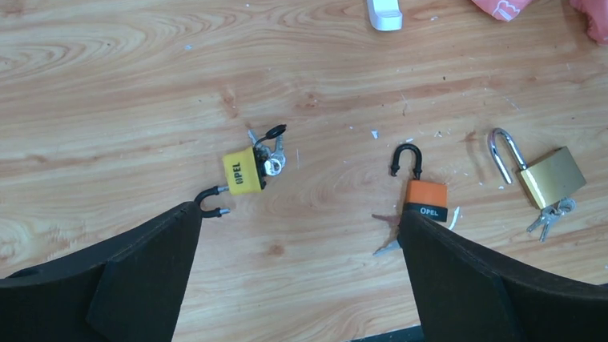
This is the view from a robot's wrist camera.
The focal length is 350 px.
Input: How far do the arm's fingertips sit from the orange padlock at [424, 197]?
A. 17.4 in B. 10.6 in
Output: B
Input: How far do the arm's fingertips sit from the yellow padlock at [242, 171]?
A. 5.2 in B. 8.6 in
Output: B
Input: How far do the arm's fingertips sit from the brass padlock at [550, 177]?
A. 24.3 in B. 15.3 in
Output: B
